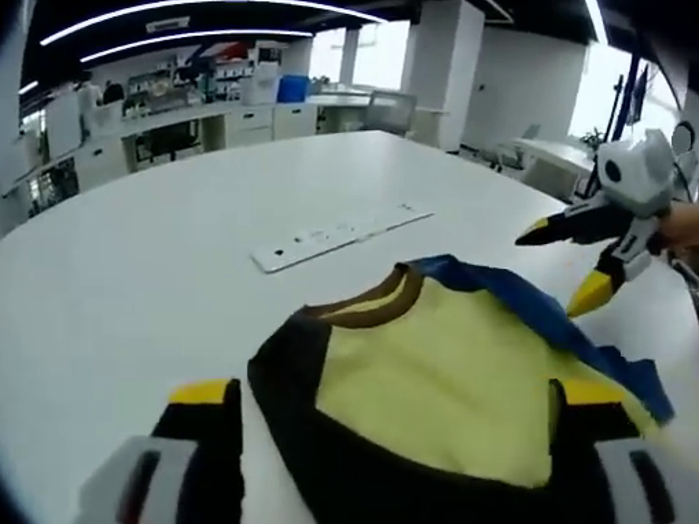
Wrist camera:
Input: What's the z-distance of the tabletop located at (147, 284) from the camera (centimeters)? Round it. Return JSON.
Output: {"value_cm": 28}
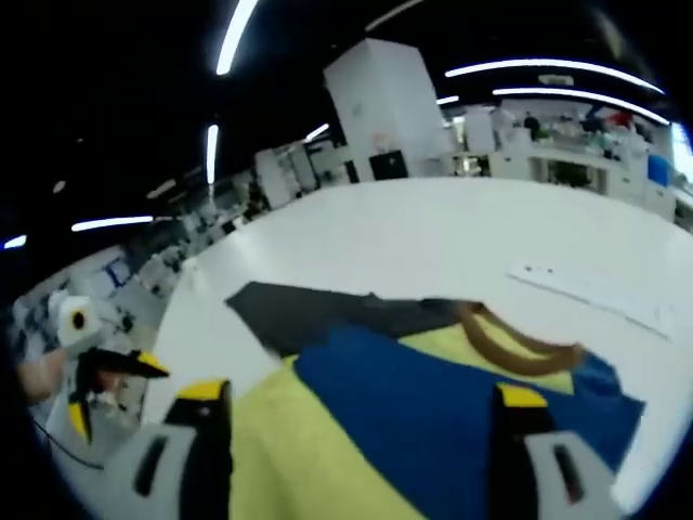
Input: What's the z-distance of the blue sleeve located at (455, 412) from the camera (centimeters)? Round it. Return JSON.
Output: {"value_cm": 13}
